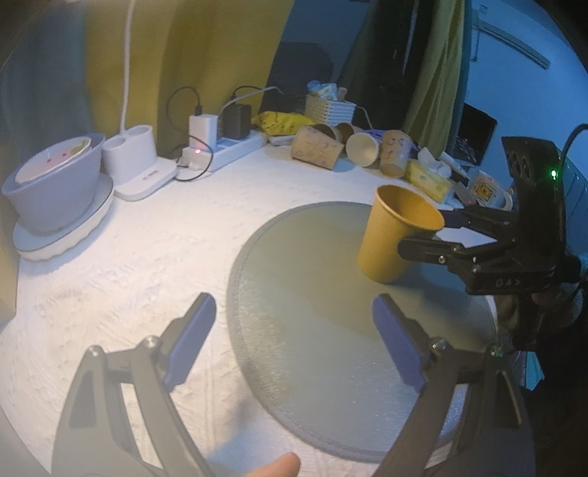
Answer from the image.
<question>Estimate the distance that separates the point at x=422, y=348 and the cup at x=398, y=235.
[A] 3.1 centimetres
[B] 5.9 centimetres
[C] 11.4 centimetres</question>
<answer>[C] 11.4 centimetres</answer>
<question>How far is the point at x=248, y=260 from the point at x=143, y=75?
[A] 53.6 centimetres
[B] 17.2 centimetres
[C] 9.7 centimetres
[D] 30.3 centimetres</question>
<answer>[D] 30.3 centimetres</answer>
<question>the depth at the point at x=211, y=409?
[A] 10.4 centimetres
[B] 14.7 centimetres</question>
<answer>[A] 10.4 centimetres</answer>
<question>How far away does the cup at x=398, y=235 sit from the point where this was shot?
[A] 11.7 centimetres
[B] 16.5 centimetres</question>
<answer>[B] 16.5 centimetres</answer>
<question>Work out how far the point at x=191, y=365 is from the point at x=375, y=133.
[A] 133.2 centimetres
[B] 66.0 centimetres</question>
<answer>[B] 66.0 centimetres</answer>
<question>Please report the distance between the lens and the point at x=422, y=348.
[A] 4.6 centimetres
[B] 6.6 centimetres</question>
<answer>[B] 6.6 centimetres</answer>
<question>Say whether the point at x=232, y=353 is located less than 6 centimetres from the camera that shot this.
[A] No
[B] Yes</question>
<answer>[A] No</answer>
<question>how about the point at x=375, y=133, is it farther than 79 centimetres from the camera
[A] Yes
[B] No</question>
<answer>[B] No</answer>
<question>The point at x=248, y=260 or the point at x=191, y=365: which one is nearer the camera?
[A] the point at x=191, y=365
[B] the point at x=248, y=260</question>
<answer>[A] the point at x=191, y=365</answer>
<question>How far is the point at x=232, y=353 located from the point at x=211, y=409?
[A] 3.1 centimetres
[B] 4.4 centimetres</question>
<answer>[B] 4.4 centimetres</answer>
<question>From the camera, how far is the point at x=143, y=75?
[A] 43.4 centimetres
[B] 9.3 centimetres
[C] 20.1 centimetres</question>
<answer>[C] 20.1 centimetres</answer>
